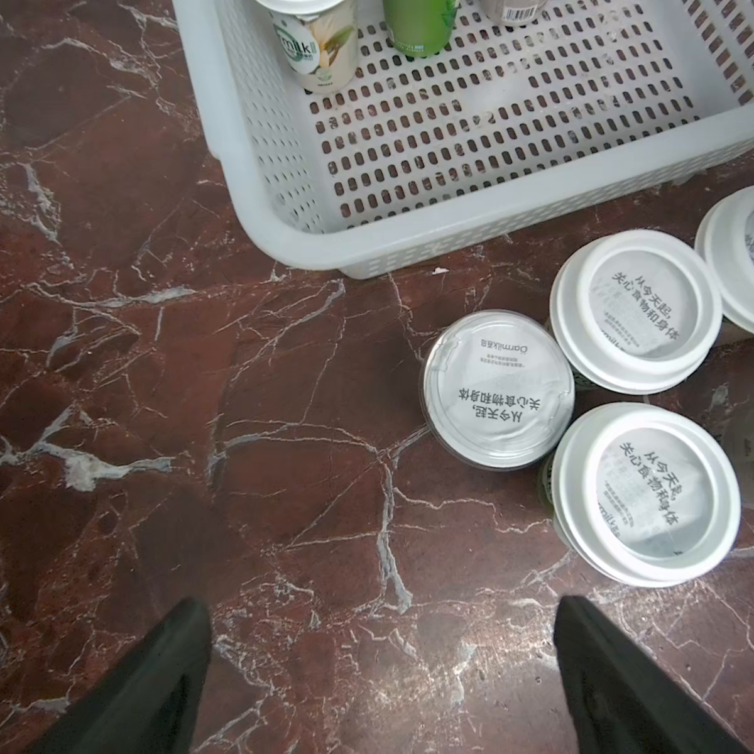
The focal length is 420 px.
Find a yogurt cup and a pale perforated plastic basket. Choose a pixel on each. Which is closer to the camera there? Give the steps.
Yogurt cup: at (497, 386), depth ≈ 20.6 cm
Pale perforated plastic basket: at (560, 114), depth ≈ 29.6 cm
Compare the depths: 20.6 < 29.6
Closer: yogurt cup
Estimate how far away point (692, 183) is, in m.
0.287
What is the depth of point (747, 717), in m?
0.221
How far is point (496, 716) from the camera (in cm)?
22.4
